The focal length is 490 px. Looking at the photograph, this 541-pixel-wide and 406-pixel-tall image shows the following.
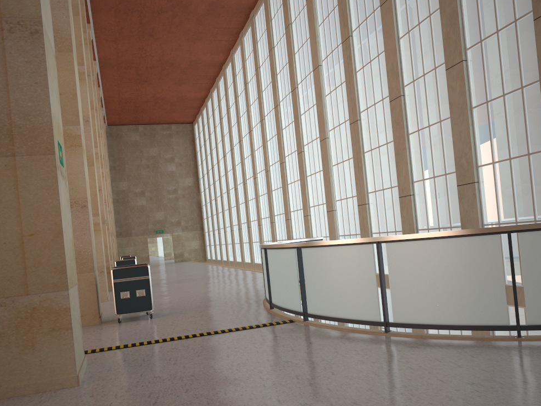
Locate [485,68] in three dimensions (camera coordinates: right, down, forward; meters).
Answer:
(5.88, -3.67, 13.63)

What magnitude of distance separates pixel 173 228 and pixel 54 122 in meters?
54.1

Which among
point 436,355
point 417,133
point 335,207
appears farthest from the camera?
point 335,207

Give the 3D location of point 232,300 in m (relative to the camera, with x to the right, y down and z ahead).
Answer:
(-1.26, 3.23, 16.05)

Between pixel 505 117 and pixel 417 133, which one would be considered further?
pixel 417 133

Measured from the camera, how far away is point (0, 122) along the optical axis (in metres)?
7.34

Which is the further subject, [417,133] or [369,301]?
[417,133]

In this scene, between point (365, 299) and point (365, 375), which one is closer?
point (365, 375)

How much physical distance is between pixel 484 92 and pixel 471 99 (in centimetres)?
50

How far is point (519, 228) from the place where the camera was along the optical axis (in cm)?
747

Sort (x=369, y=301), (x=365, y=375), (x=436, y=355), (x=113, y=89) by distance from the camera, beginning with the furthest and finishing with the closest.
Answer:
1. (x=113, y=89)
2. (x=369, y=301)
3. (x=436, y=355)
4. (x=365, y=375)

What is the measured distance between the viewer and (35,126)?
24.4 feet

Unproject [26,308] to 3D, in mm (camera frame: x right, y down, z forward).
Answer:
(-3605, 1559, 7148)

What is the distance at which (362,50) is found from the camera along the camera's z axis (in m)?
20.1

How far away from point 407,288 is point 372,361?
1.91 m

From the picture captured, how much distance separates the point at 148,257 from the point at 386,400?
57.0 m

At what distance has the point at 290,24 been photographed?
27.4m

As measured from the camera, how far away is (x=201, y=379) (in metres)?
6.90

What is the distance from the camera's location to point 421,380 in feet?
19.4

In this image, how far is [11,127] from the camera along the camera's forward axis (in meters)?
7.38

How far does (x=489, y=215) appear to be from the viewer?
13.7 m

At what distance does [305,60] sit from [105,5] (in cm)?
1412

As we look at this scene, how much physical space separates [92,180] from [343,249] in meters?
13.9
